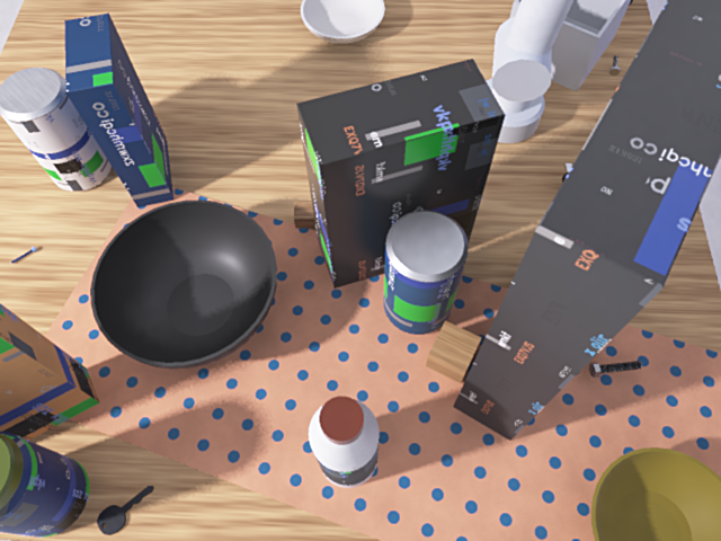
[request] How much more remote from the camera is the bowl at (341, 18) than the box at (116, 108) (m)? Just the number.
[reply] 0.251
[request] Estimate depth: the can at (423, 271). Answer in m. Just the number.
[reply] 0.468
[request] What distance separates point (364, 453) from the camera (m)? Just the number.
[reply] 0.422
